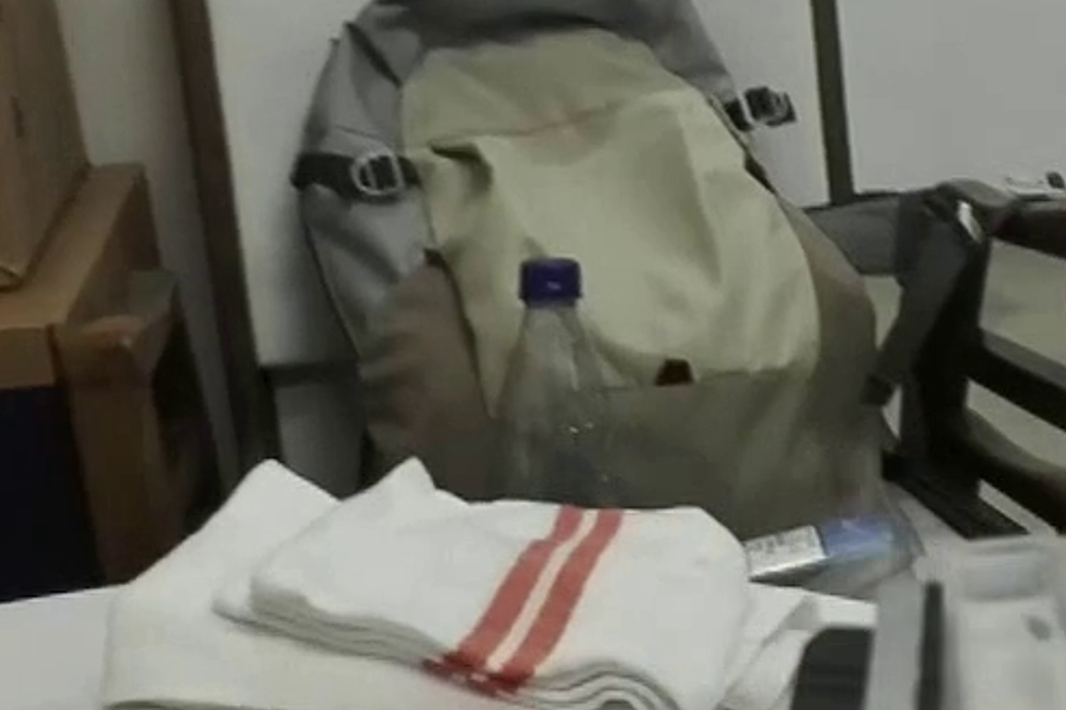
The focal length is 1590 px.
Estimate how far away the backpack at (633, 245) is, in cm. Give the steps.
Real size ≈ 44.4 cm
Edge pixels: (299, 197), (949, 291)
Size in pixels = √((949 − 299)² + (291 − 197)²) = 657 px
Depth = focal length × real size / size in pixels = 1590 × 44.4 / 657 = 107.5 cm
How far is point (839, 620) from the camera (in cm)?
56.1
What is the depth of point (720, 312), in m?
0.93
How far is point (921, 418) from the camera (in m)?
1.03
